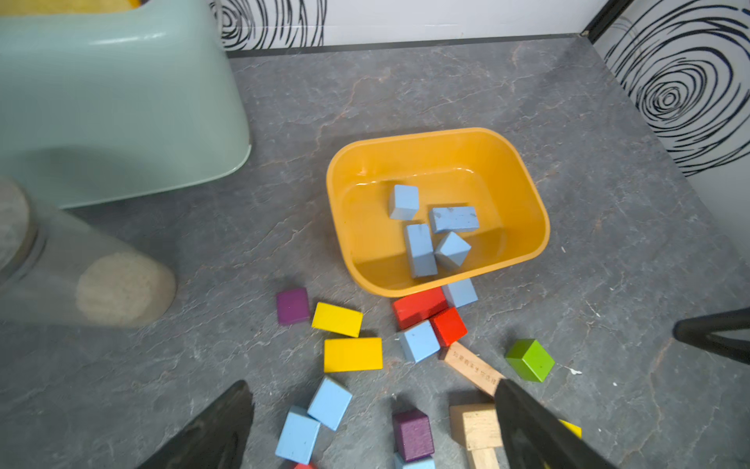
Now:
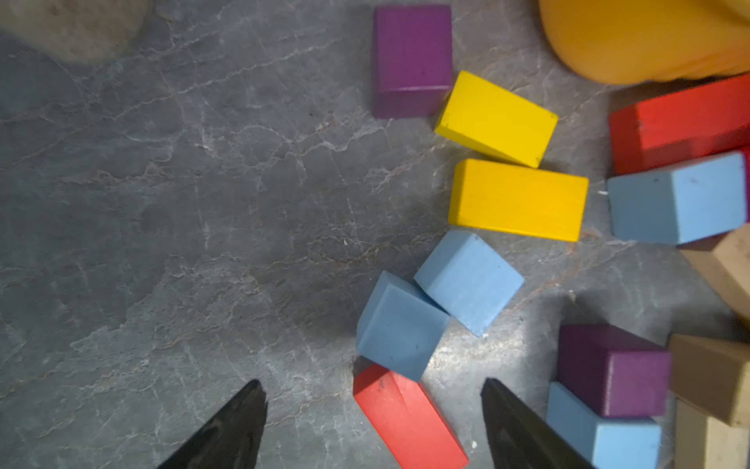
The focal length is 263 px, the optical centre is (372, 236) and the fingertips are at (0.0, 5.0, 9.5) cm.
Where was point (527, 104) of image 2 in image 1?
[348, 310]
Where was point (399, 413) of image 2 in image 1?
out of view
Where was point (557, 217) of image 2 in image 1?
[370, 359]
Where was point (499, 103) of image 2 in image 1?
[335, 312]
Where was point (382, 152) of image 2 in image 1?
[287, 341]
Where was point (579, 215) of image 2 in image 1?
[381, 355]
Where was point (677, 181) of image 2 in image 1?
[407, 336]
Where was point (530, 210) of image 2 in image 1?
[357, 358]
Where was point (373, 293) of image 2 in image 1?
[286, 420]
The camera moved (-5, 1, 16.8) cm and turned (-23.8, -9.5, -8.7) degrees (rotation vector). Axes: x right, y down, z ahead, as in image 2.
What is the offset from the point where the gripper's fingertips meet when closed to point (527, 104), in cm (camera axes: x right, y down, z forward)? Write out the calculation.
Match in image 1: (348, 310)
Lens distortion: small
Corrected for the turn = (348, 310) rotated by (23.8, 9.5, 8.7) degrees = (390, 198)
Parallax in x = 390 - 527 = -137 px
Pixels from centre = 390 - 372 = 18 px
Depth = (focal length * move right - pixels from centre * move ahead) / parallax = (263 * (-5) - 18 * 16.8) / (-137) = (-1315 - 302.4) / (-137) = -1617.4 / (-137) = 11.8 cm
Right of the camera: about 7.0 cm
Down from the camera: about -5.6 cm
From the fingertips = (right, down, depth) - fingertips = (7.0, -5.6, 11.8) - (0.0, 5.0, 9.5) = (7.0, -10.6, 2.3) cm
Would the fingertips close on that exact spot? no
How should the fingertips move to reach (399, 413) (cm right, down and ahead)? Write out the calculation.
Match in image 1: out of view, so can't triangulate
Depth by eye: about 12.4 cm
Right of the camera: about 1.3 cm
Down from the camera: about 7.8 cm
From the fingertips = (right, down, depth) - fingertips = (1.3, 7.8, 12.4) - (0.0, 5.0, 9.5) = (1.3, 2.8, 2.9) cm
Would the fingertips close on that exact spot? no
